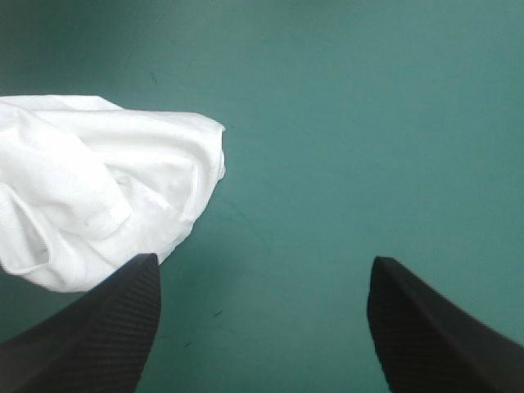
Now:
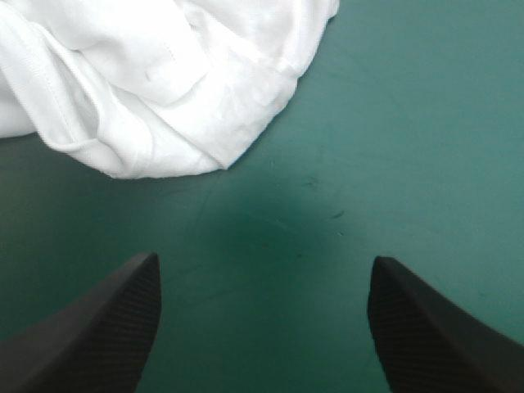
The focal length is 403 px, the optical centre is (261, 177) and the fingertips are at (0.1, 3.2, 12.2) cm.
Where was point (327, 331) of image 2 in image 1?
out of view
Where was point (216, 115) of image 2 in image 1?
[134, 247]
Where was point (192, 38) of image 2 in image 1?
[120, 192]
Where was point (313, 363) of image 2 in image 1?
out of view
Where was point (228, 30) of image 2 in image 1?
[146, 188]
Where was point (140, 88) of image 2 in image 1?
[81, 231]
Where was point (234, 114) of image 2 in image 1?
[147, 247]
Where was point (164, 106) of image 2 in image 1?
[97, 241]
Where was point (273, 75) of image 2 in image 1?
[175, 225]
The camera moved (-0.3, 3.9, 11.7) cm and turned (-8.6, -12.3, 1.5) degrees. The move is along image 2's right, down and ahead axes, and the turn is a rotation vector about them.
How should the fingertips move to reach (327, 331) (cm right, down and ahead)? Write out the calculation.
In image 1: out of view, so can't triangulate
Depth by eye ≈ 22.0 cm
Right of the camera = (x - centre x) · depth / focal length = (327 - 261) · 22.0 / 403 = 3.6 cm
Down from the camera = (y - centre y) · depth / focal length = (331 - 177) · 22.0 / 403 = 8.4 cm
From the fingertips = (right, down, depth) - fingertips = (3.6, 8.4, 22.0) - (0.1, 3.2, 12.2) = (3.5, 5.2, 9.8) cm
Between the fingers? no
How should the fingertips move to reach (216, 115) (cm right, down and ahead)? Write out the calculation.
In image 1: (134, 247)
Lens distortion: small
Without the rotation = (134, 247) rotated by (8.6, 12.3, -1.5) degrees = (227, 186)
Shift in y = 186 - 115 = 71 px
Pixels from centre = 186 - 177 = 9 px
Depth = (focal length · move down - pixels from centre · move ahead) / shift = (403 · 3.9 - 9 · 11.7) / 71 = (1571.7 - 105.3) / 71 = 1466.4 / 71 = 20.7 cm
Right of the camera = (x - centre x) · depth / focal length = (216 - 261) · 20.7 / 403 = -2.3 cm
Down from the camera = (y - centre y) · depth / focal length = (115 - 177) · 20.7 / 403 = -3.2 cm
From the fingertips = (right, down, depth) - fingertips = (-2.3, -3.2, 20.7) - (0.1, 3.2, 12.2) = (-2.4, -6.4, 8.5) cm
Between the fingers? no
